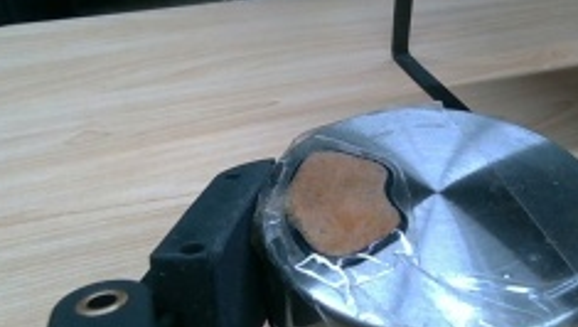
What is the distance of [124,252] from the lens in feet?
0.771

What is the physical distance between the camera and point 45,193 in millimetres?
270

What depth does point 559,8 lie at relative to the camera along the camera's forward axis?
17.27 inches

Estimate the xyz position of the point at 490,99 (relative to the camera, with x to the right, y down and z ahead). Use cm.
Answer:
(12.5, -4.0, 31.7)

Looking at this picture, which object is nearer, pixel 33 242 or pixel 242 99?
pixel 33 242

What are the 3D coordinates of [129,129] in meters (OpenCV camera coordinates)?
(-0.087, -0.019, 0.312)

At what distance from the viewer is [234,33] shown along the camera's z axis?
1.351 feet

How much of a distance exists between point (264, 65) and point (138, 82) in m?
0.080

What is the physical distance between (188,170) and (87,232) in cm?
5.5

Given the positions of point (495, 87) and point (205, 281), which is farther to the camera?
point (495, 87)

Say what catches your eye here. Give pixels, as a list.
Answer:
- jar [441,232]

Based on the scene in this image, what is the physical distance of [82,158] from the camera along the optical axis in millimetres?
291

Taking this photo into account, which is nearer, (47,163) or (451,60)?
(47,163)

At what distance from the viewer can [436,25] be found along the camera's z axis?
412mm

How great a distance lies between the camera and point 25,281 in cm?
22.4

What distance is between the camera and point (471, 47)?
1.236 feet

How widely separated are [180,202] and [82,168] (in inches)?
2.38

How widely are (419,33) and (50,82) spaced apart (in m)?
0.255
